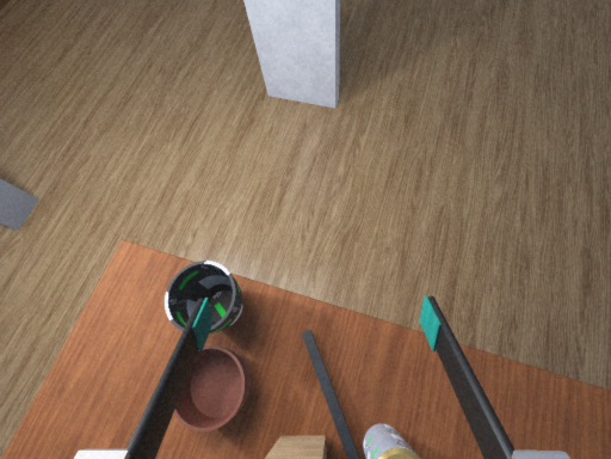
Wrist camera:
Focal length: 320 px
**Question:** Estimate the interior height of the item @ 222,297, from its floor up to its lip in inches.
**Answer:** 4 in

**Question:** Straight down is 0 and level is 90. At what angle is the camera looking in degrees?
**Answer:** 23 degrees

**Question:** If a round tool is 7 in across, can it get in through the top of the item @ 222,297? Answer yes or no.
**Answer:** no

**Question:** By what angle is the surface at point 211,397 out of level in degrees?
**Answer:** 0 degrees

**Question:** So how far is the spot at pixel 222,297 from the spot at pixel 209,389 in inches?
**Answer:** 5 in

